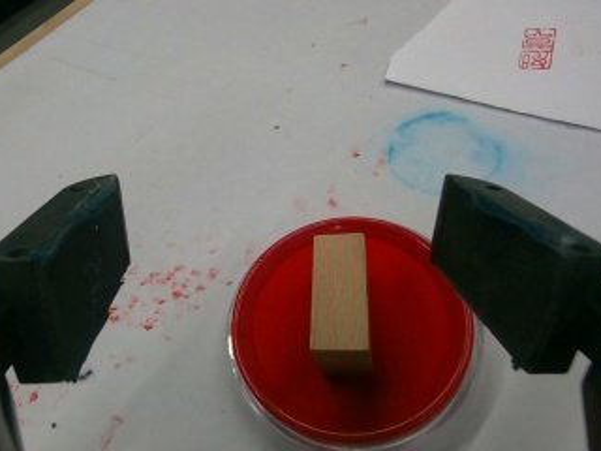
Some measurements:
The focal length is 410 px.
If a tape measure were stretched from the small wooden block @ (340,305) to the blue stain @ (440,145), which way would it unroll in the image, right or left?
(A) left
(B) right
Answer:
(B) right
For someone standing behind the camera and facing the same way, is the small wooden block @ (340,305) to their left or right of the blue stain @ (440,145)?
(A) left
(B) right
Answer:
(A) left
